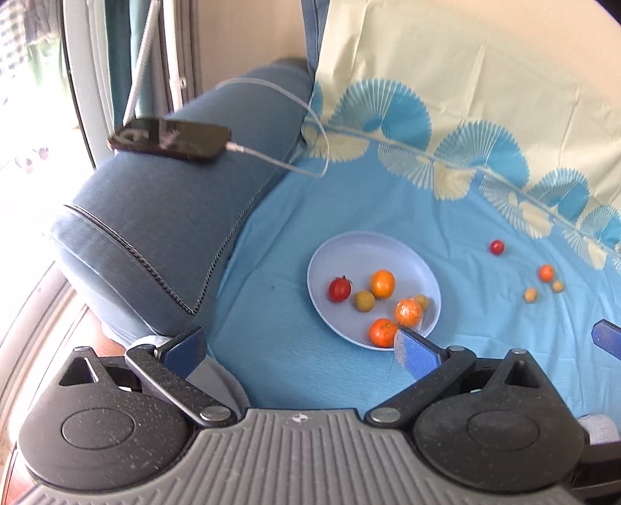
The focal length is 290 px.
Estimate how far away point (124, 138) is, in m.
0.294
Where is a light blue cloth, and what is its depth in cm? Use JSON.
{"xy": [270, 337], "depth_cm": 34.3}
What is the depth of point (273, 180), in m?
0.501
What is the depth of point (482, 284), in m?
0.431
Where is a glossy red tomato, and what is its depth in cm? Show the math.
Pixel: (339, 290)
Edges: (330, 300), (348, 279)
Size in the image = sqrt((348 - 330)^2 + (300 - 279)^2) = 28 px
Actual size ≈ 3.5 cm
Depth = focal length * actual size / size in the image = 290 * 3.5 / 28 = 36.2 cm
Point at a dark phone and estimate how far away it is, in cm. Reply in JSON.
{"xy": [151, 135], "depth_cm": 30.7}
